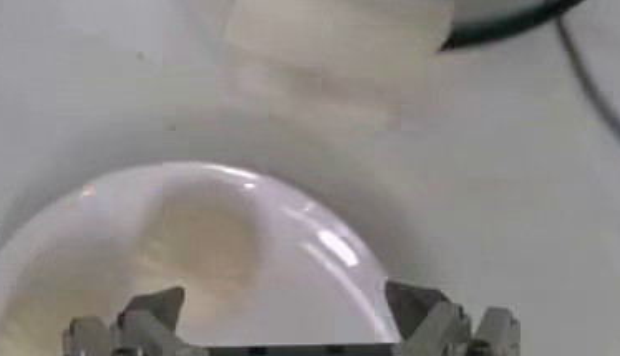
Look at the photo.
Am I right that pixel (111, 57) is closer to the camera than pixel (285, 0), or not?
Options: No | Yes
Answer: No
Depth estimate for pixel (539, 93), please.
Options: 433 millimeters | 260 millimeters
Answer: 433 millimeters
how about pixel (40, 91), is it farther than 200 millimeters from the camera
Options: Yes | No
Answer: Yes
